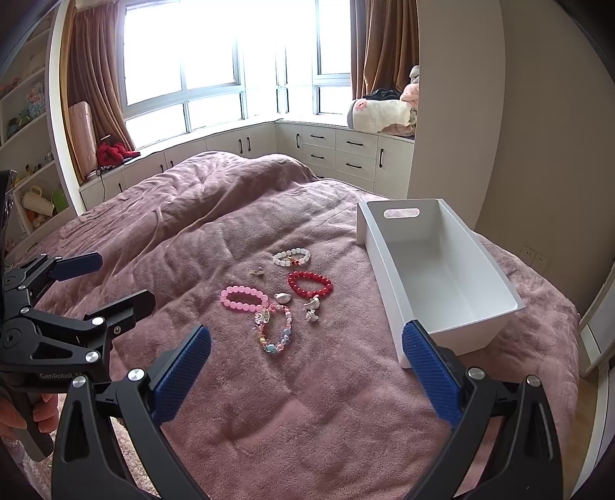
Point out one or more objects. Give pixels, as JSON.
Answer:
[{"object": "bin", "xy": [388, 284]}]

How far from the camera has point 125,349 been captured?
290 millimetres

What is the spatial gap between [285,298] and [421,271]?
258mm

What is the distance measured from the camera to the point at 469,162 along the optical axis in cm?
76.3

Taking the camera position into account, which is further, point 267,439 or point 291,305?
point 291,305

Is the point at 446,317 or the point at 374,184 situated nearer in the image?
the point at 446,317

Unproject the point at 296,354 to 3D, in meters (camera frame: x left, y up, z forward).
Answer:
(0.016, -0.137, 0.311)

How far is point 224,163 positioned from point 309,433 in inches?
38.46

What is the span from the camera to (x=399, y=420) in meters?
0.215

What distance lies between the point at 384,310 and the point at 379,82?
184.9 cm

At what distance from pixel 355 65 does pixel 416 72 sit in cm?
75.4

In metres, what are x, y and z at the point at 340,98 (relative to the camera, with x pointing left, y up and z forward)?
(-0.334, 1.606, 2.009)

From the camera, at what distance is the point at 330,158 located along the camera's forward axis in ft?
5.614

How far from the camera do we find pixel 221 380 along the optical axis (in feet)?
0.901

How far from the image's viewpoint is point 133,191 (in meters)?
0.892

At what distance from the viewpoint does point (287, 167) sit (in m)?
0.743

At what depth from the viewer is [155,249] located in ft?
1.533

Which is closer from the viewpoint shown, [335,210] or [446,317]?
[446,317]
